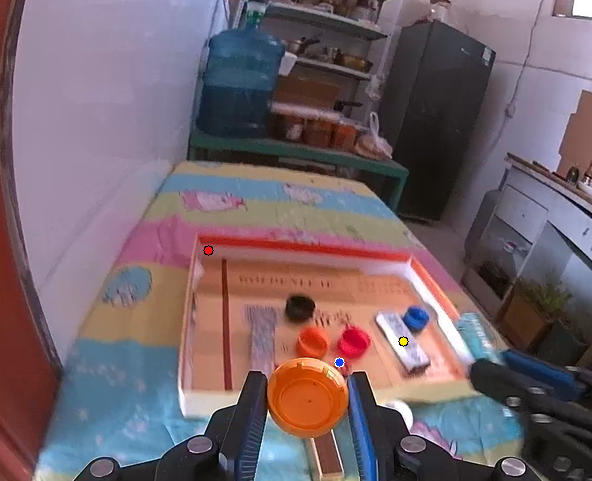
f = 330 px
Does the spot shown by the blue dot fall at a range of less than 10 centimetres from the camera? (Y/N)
N

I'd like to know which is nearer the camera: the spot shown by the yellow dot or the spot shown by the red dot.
spot shown by the yellow dot

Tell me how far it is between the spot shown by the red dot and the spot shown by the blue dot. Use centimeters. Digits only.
21.3

